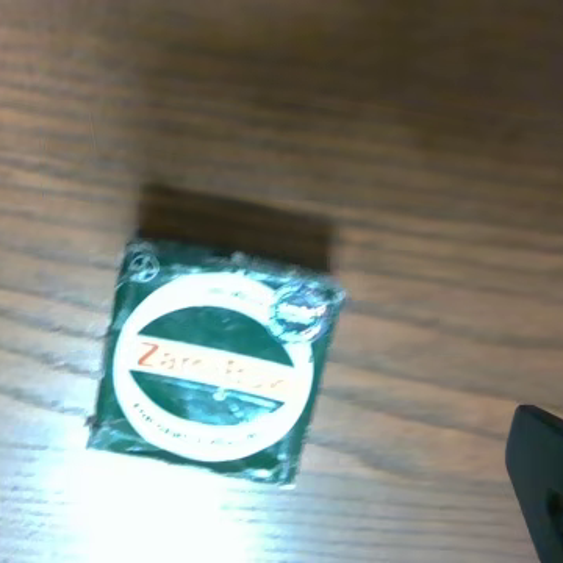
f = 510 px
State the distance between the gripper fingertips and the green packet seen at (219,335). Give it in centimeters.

4.9 centimetres.

